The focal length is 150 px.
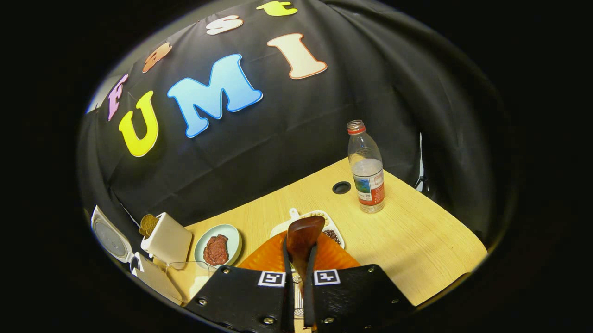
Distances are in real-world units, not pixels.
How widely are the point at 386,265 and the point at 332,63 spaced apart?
0.739 m

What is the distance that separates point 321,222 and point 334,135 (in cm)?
53.0

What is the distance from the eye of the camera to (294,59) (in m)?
0.433

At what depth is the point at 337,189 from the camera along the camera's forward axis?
0.402 metres

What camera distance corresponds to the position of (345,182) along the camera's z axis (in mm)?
414

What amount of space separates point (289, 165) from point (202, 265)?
1.699ft

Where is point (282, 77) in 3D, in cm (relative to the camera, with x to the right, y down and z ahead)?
(-5.7, -39.2, 45.7)

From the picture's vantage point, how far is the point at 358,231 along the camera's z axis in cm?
25.9

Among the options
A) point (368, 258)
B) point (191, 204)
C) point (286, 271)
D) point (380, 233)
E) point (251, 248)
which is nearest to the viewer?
point (286, 271)

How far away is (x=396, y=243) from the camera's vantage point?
0.193 meters

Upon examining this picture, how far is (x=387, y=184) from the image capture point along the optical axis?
329 mm

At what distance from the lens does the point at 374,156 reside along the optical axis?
228 mm

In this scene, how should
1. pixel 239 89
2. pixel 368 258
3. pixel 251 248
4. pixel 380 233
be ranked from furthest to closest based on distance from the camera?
pixel 239 89 → pixel 251 248 → pixel 380 233 → pixel 368 258

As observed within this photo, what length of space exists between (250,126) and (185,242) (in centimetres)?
55.2

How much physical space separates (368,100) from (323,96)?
0.619 ft

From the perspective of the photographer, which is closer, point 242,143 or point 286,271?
point 286,271

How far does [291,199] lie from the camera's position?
45.0 cm

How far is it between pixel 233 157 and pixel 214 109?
22.6 centimetres

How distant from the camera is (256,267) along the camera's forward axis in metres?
0.074

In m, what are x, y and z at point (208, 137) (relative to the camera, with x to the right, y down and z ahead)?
(-0.338, -0.138, 0.480)

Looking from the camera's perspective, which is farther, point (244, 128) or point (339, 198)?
point (244, 128)

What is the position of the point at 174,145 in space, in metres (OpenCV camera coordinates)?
(-0.506, -0.111, 0.449)
